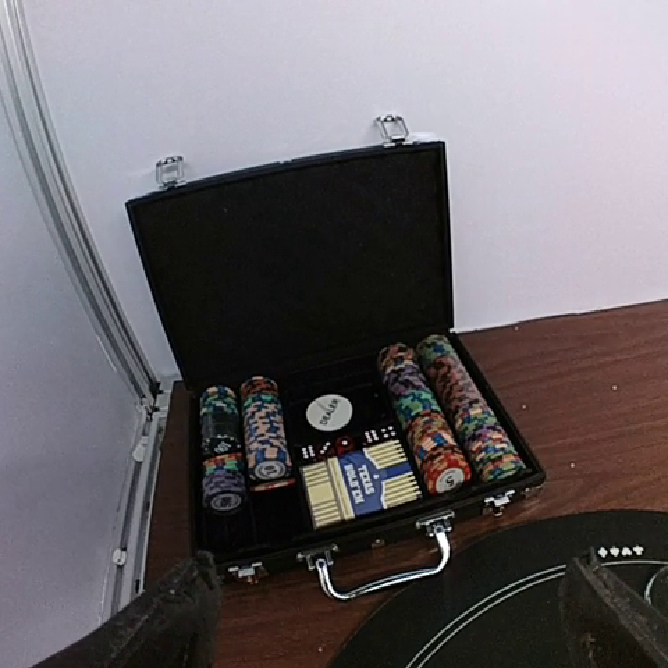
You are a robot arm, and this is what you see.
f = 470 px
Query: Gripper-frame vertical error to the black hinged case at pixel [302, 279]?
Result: Down: 4.0 cm.
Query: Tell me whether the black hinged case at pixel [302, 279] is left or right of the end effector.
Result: Left.
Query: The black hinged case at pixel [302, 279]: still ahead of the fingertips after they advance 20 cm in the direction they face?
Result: Yes.
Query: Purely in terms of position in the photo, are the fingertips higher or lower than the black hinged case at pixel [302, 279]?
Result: Lower.
